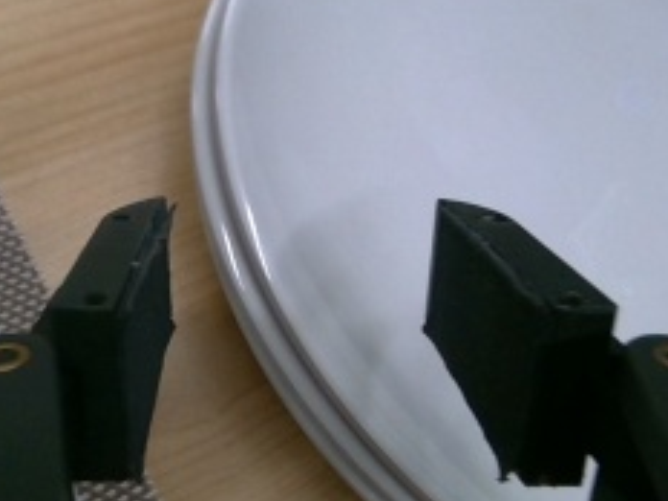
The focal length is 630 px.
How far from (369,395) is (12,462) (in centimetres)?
7.3

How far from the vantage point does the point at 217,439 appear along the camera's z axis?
0.409 ft

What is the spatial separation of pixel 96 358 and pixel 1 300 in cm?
6.2

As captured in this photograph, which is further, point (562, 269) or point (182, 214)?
point (182, 214)

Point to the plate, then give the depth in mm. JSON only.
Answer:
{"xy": [528, 84], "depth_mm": 180}

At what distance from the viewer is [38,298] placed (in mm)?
120

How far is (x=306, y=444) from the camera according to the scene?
13.1 cm

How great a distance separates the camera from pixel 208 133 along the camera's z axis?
0.128 m

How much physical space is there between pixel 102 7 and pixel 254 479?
0.403 feet

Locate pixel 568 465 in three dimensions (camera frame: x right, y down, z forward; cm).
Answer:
(2.7, 2.5, 7.9)

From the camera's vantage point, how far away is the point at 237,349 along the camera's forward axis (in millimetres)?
134

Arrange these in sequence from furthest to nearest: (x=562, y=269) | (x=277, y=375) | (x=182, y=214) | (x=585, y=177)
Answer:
(x=585, y=177), (x=182, y=214), (x=277, y=375), (x=562, y=269)

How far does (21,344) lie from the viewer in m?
0.066

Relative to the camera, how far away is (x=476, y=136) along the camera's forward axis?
0.548ft

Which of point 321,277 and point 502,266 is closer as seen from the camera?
point 502,266

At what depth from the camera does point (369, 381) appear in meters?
0.118

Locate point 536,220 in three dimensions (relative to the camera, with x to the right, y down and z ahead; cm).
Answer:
(5.0, -0.8, 16.6)

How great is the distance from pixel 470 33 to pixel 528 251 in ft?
0.360
